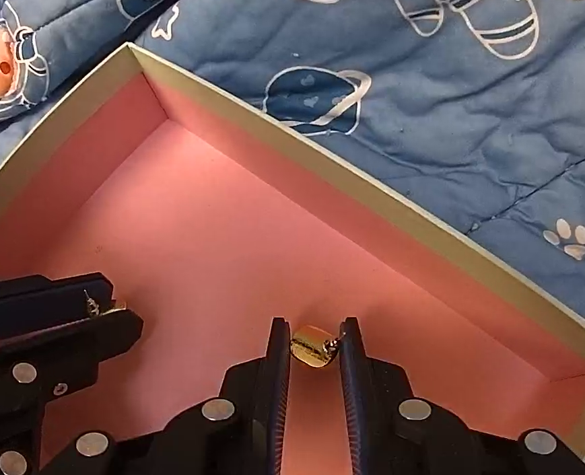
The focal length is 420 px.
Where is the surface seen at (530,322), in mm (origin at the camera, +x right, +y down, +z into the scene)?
(64, 24, 98)

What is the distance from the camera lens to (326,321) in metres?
0.138

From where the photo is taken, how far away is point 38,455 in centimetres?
7.8

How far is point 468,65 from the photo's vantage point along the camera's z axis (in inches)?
5.05

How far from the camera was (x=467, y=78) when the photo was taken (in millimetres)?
132

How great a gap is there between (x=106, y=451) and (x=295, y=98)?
15.1cm

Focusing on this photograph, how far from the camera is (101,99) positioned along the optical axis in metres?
0.146

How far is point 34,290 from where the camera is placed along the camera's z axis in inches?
4.53

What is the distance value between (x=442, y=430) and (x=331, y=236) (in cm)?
8.7

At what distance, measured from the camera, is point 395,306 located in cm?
13.6

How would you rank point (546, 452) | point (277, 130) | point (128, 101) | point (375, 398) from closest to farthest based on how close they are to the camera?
1. point (546, 452)
2. point (375, 398)
3. point (277, 130)
4. point (128, 101)

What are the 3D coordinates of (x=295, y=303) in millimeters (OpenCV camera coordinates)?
(1, 23, 142)

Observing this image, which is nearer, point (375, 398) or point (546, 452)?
point (546, 452)

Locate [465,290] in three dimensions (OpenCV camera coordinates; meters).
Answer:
(0.050, 0.016, 0.111)

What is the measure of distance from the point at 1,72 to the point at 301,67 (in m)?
0.161

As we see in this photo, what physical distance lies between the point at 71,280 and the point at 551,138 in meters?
0.181

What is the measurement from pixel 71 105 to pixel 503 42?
157 millimetres

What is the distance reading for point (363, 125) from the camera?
0.164 meters

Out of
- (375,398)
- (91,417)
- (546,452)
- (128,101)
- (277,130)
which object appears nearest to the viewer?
(546,452)

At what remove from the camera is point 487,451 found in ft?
0.225

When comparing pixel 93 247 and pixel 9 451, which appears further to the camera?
pixel 93 247

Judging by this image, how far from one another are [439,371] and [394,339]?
1.9 cm

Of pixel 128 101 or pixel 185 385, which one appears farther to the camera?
pixel 128 101
